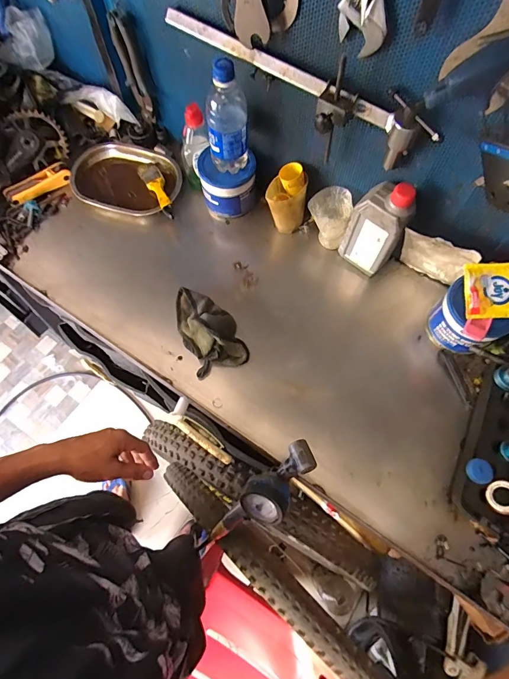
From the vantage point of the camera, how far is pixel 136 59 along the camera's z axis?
65.0 centimetres

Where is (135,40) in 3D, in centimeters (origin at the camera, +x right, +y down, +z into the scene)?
(-19.8, -49.8, 61.9)

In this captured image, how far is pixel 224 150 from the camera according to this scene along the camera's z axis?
1.957 feet

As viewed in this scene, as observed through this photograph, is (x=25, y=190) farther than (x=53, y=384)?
No

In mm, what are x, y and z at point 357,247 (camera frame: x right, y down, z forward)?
(177, -156, 635)

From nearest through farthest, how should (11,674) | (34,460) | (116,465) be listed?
(11,674) → (34,460) → (116,465)

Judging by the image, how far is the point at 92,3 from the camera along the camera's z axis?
626 mm

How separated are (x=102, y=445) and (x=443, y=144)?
591mm

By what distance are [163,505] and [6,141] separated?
1.118 m

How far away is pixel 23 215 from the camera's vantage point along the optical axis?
721mm

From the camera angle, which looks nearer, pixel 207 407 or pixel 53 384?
pixel 207 407

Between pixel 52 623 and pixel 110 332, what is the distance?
439 millimetres

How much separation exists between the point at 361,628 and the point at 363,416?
0.858 m

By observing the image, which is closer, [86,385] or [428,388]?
[428,388]

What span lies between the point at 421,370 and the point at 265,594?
1.477 ft

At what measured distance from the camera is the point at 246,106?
57.9 cm

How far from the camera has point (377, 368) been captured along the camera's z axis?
0.617m

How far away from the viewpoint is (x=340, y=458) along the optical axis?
0.560 meters

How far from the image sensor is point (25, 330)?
60.30 inches

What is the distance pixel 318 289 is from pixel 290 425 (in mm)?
259

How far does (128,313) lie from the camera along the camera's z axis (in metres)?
0.655

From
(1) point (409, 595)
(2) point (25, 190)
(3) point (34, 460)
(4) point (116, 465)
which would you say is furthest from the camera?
(1) point (409, 595)

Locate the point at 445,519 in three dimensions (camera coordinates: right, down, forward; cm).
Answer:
(26.5, 24.9, 51.4)
